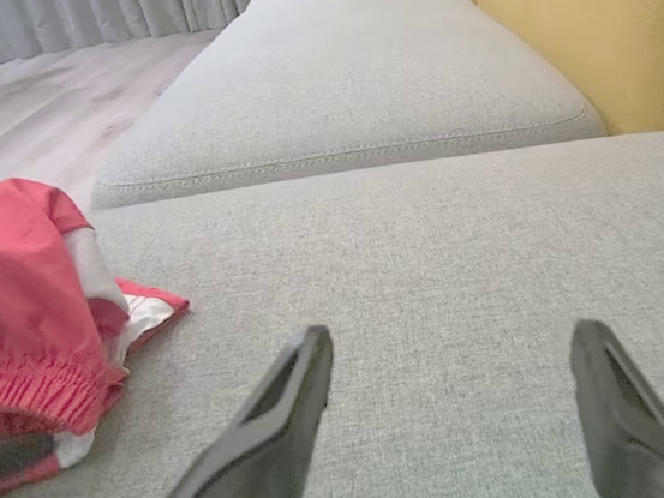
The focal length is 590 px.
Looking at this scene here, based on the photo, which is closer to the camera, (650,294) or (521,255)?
(650,294)

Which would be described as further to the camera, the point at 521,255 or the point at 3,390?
the point at 521,255

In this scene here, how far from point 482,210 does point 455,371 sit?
0.141 meters

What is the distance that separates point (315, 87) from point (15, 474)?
0.560 metres

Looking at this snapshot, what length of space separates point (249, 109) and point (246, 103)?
0.68 inches

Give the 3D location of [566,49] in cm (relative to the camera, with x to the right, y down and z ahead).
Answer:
(31.2, -26.9, 77.2)

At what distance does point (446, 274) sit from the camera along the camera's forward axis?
0.285m

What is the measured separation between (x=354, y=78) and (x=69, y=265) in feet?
1.746

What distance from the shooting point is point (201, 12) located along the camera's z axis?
11.649 ft

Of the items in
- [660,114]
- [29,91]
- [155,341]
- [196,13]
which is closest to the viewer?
[155,341]

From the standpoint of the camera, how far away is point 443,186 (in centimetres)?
38.7

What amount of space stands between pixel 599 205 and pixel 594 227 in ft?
0.098

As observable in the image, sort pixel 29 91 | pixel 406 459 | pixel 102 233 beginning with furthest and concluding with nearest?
pixel 29 91, pixel 102 233, pixel 406 459

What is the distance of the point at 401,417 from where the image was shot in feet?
0.695

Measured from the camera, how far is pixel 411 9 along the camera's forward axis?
1095 mm

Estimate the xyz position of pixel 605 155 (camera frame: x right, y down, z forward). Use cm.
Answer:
(19.3, -6.8, 39.9)

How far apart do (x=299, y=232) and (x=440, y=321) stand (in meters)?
0.127

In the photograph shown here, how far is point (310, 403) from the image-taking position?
0.092 metres

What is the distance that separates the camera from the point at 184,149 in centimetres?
65.0

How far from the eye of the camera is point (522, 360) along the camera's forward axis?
22.5 centimetres

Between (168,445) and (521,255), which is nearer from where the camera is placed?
(168,445)

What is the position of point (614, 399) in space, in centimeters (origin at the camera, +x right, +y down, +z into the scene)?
(3.9, 2.1, 7.7)

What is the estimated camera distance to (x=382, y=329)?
25.6 cm
